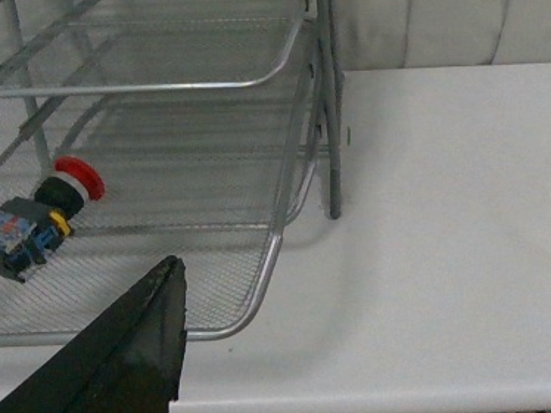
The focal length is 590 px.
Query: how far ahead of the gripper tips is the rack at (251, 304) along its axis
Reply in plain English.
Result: In the pointing direction, the distance still to close between the jaws and the rack at (251, 304) is 13.4cm.
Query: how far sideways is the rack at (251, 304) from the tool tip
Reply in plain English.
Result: The TCP must translate sideways to align with the rack at (251, 304), by 6.0cm to the left.
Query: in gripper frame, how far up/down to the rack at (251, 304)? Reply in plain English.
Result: The up/down offset of the rack at (251, 304) from the tool axis, in the gripper's frame, is 15.5cm down.
